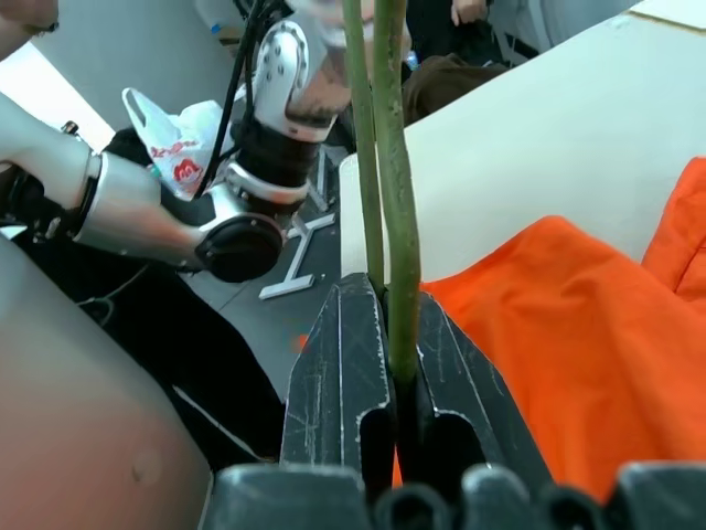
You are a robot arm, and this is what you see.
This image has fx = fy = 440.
what is distance of the point at column 629, row 241 to the camera
A. 14.5 cm
B. 28.6 cm
C. 7.3 cm
B. 28.6 cm

Is the point at column 75, row 140 or is the point at column 688, row 251 the farther one from the camera?
A. the point at column 75, row 140
B. the point at column 688, row 251
A. the point at column 75, row 140

Depth to the point at column 99, row 495, please.
A. 21.7 cm
B. 11.8 cm
A. 21.7 cm

Which is further into the scene, the point at column 395, row 233 or the point at column 562, row 315?
A. the point at column 395, row 233
B. the point at column 562, row 315
B. the point at column 562, row 315

Tell me the distance from the viewpoint to the point at column 652, row 350.
A. 20.3 cm
B. 5.7 cm
C. 38.1 cm
D. 10.8 cm
A. 20.3 cm

